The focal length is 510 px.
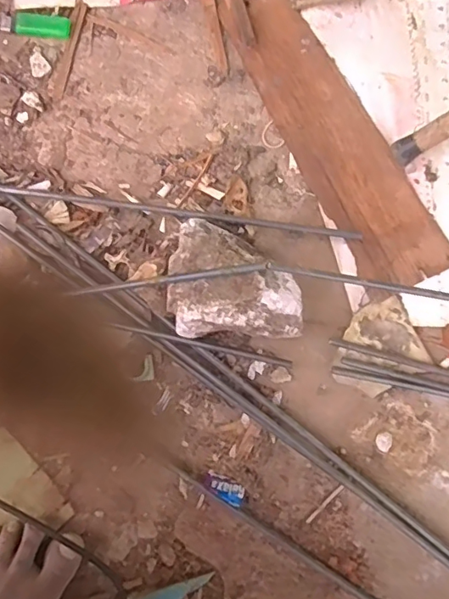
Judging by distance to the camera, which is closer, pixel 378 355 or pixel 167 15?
pixel 378 355

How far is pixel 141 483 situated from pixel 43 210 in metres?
0.305

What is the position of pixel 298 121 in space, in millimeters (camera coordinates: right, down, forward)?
(85, -206, 582)

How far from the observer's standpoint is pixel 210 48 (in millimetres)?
599

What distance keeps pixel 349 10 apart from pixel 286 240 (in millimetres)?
300

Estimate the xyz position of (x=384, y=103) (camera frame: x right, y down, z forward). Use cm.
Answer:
(18.7, -22.9, 59.1)

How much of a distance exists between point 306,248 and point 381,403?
182 millimetres

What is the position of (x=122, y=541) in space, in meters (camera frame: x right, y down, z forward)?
(-0.100, 0.236, 0.514)

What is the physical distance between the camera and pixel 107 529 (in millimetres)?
515

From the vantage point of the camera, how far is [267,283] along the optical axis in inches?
18.97

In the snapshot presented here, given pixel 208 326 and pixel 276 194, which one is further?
pixel 276 194

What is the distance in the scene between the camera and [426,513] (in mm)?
525

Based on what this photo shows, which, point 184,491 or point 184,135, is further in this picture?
point 184,135

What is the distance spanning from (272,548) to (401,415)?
7.35 inches

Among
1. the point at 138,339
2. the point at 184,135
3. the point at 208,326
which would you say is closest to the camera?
the point at 208,326

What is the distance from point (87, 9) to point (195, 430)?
1.672 feet

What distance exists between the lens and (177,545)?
51.4 centimetres

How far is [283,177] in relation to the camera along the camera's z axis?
57.7 centimetres

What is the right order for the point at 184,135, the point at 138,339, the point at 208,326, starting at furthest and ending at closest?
the point at 184,135, the point at 138,339, the point at 208,326

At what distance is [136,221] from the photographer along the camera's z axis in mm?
557

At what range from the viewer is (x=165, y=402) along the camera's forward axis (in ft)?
1.760

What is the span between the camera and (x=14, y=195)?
0.542 metres

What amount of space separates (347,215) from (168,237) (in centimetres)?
20.0
